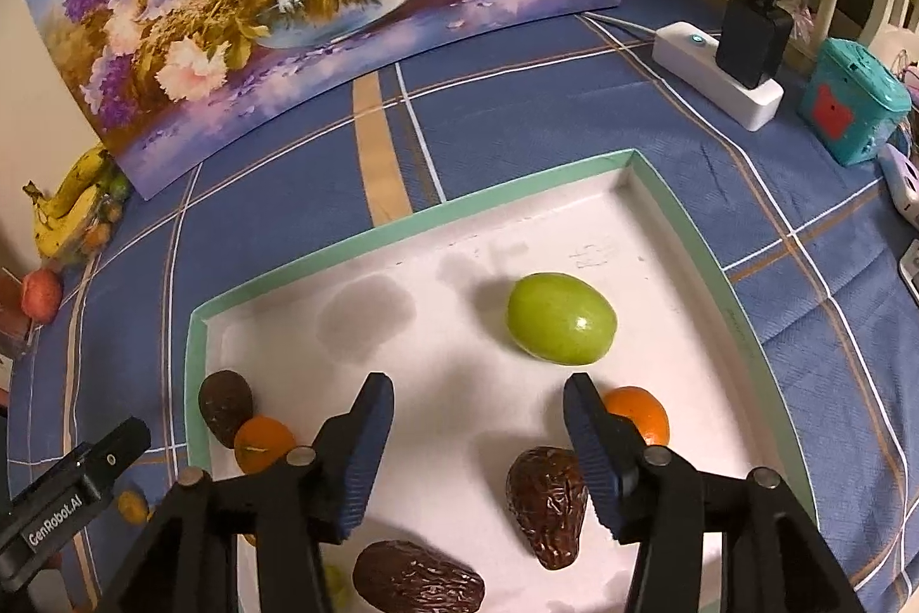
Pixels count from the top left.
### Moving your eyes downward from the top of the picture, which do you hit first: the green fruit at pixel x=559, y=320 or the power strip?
the power strip

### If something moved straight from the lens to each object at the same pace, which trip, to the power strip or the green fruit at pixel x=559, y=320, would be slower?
the power strip

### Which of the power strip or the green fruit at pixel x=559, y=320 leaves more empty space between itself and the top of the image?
the green fruit

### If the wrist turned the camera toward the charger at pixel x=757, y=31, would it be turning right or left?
right

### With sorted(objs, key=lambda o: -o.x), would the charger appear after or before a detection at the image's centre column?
before

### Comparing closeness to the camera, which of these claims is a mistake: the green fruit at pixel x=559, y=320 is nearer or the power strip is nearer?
the power strip is nearer

